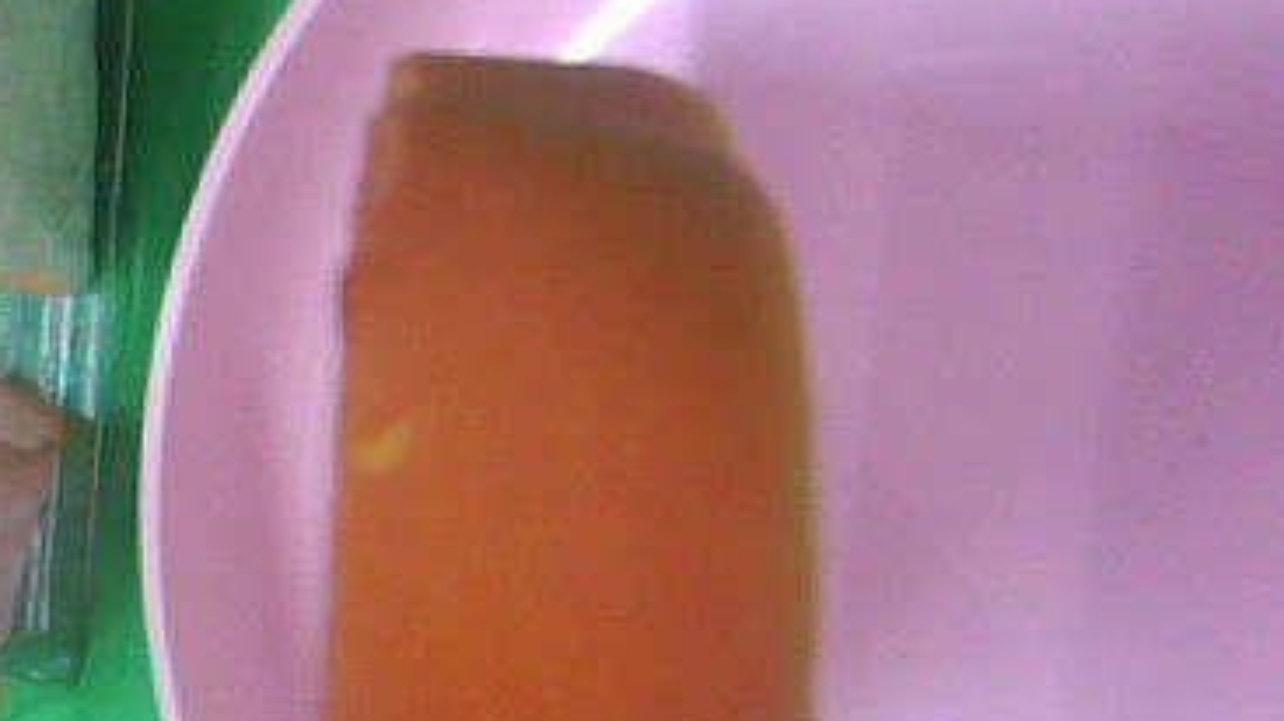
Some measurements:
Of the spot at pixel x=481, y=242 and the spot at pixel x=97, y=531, the spot at pixel x=97, y=531 is lower.
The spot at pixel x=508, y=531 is 146 mm above the table.
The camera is 206 mm above the table.
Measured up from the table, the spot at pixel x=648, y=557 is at 143 mm.
